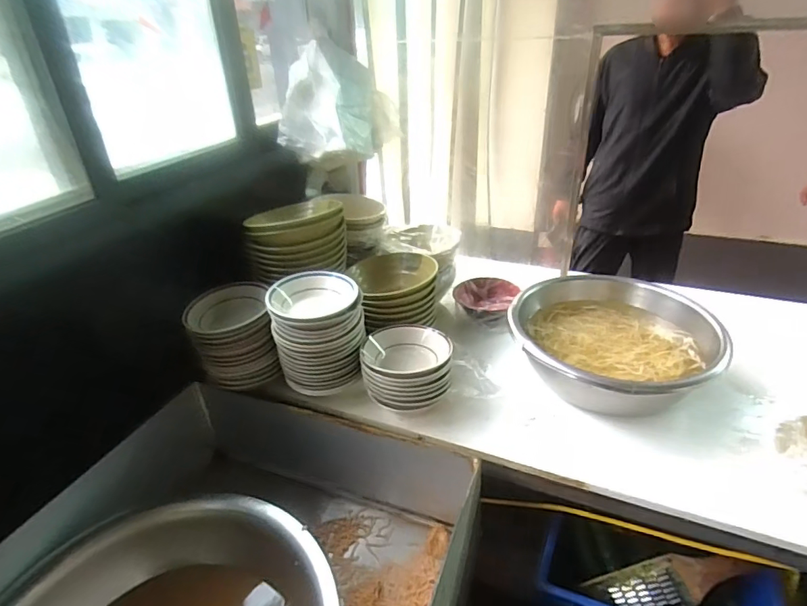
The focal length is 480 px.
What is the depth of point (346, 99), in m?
1.045
